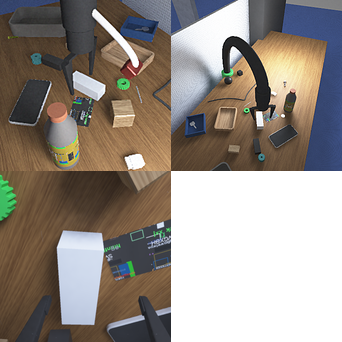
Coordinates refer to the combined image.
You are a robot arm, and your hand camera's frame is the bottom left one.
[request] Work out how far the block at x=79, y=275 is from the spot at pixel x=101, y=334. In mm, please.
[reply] I'd say 153 millimetres.
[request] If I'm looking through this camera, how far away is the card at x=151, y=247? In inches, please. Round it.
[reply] Around 6 inches.
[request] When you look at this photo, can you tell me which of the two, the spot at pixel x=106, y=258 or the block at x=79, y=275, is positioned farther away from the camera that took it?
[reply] the spot at pixel x=106, y=258
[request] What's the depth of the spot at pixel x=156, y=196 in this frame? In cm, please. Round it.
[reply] The spot at pixel x=156, y=196 sits about 12 centimetres away.
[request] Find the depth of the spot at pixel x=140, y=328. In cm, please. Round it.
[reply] Roughly 21 centimetres.
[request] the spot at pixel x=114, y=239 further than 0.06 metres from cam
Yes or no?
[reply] Yes
